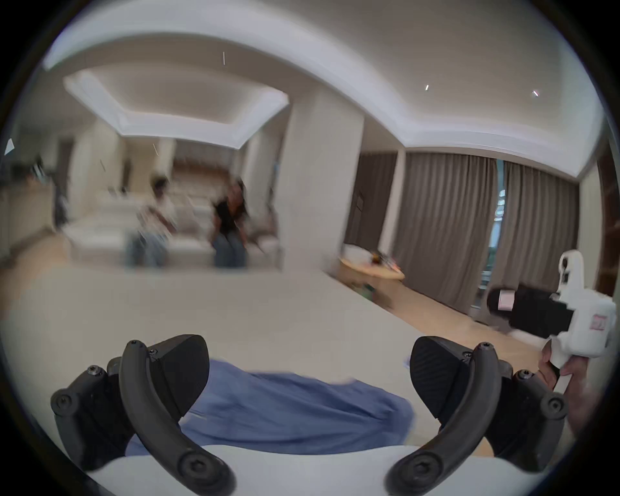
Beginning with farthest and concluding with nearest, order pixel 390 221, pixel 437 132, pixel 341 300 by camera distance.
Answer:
pixel 390 221 → pixel 437 132 → pixel 341 300

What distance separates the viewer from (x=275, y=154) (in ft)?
11.65

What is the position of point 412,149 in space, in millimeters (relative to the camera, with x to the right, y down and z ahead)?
(1806, -1772, 2615)

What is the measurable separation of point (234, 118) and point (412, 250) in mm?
4430

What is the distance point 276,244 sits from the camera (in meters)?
2.14

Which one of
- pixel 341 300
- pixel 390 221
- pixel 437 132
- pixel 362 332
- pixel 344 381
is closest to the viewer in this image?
pixel 344 381

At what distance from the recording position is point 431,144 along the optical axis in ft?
7.34

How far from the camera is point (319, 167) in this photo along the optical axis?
1948mm

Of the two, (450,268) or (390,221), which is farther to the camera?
(390,221)

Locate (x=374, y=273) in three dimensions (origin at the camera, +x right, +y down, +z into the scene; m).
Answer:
(0.677, 0.263, 1.859)

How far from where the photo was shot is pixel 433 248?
2.57m

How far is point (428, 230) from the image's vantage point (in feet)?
8.70

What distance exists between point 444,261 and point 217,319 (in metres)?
3.06

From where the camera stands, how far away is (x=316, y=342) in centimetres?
61.5

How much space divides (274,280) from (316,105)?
194.9 cm

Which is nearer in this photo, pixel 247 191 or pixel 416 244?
pixel 416 244

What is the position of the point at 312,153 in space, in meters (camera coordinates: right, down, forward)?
(0.028, -1.051, 1.855)

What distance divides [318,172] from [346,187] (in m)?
0.46

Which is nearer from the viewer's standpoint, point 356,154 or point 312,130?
point 312,130

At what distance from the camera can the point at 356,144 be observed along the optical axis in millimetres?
2140

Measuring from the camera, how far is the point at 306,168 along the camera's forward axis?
187.0cm

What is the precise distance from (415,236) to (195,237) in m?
3.34

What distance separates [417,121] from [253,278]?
10.374ft
